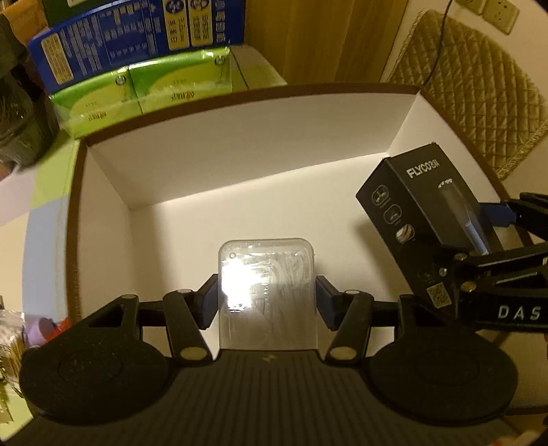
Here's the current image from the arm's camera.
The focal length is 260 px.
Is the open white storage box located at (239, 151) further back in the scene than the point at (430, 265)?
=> Yep.
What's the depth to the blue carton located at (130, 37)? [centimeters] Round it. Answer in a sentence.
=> The blue carton located at (130, 37) has a depth from the camera of 20 cm.
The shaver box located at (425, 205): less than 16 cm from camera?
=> Yep.
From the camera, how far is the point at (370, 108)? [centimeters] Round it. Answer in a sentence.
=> In this image, the depth of the point at (370, 108) is roughly 23 cm.
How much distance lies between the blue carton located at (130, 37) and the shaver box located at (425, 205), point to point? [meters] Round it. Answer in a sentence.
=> The shaver box located at (425, 205) lies at a distance from the blue carton located at (130, 37) of about 0.32 m.
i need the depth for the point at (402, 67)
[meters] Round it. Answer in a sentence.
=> The point at (402, 67) appears at a camera distance of 0.51 m.
